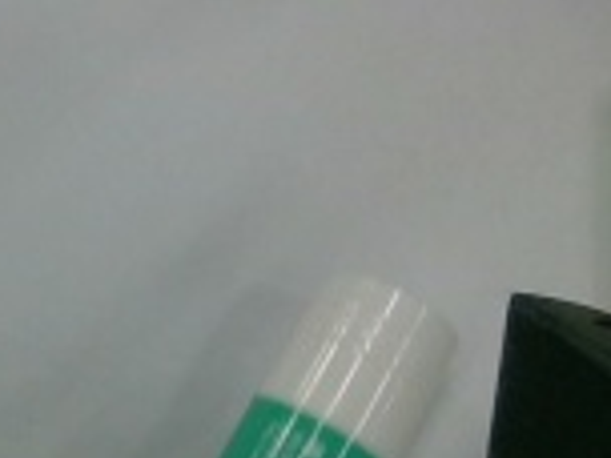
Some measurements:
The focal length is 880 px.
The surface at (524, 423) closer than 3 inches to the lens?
nope
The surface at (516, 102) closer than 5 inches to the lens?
nope
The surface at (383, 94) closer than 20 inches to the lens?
yep
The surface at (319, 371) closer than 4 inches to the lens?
nope
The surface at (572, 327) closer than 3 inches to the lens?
nope
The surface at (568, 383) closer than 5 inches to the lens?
yep
